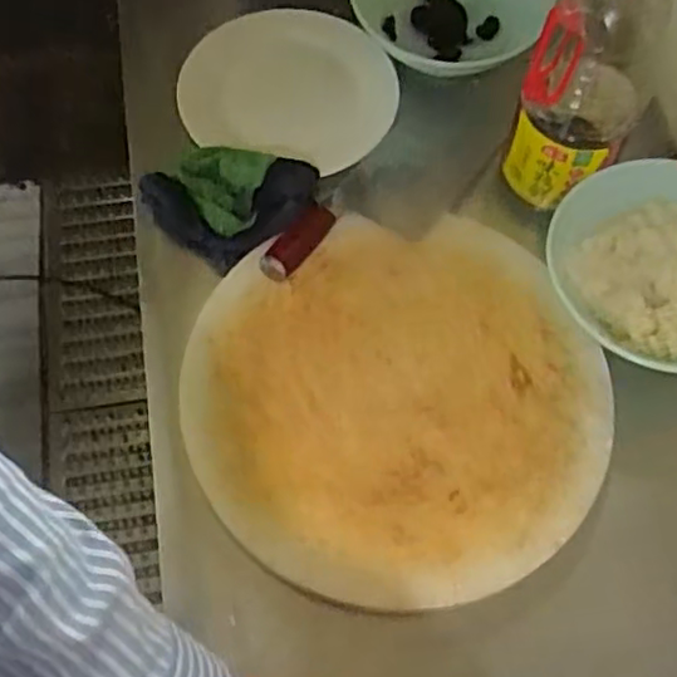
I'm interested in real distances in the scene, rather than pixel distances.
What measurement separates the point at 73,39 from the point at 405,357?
4.110ft

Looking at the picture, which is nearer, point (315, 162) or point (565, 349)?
point (565, 349)

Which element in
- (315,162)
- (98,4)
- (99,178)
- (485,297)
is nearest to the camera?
(485,297)

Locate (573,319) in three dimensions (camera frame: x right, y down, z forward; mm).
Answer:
(222, -18, 752)

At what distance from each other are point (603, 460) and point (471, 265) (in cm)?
22.0

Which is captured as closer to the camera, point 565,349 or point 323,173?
point 565,349

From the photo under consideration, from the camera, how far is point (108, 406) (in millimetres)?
1537

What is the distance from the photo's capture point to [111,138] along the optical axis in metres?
1.687

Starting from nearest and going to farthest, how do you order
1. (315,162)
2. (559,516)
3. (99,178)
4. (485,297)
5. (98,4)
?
(559,516)
(485,297)
(315,162)
(98,4)
(99,178)

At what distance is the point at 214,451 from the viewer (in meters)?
0.687

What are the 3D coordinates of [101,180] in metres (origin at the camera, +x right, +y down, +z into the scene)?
(-0.523, -0.348, 1.736)

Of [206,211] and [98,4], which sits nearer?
[206,211]

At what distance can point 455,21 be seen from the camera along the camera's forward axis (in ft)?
3.116

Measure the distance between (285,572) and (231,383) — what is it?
17.3 cm

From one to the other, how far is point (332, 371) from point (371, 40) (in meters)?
0.415

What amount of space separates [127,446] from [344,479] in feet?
3.071

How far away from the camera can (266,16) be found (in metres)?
0.939

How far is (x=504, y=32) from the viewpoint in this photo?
929mm

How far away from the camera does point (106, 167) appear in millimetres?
1715

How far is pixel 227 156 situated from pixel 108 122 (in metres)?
0.990

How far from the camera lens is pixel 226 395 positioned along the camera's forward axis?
0.712m

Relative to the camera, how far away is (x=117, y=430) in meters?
1.524

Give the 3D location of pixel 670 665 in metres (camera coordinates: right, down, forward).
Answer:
(0.265, 0.261, 0.637)
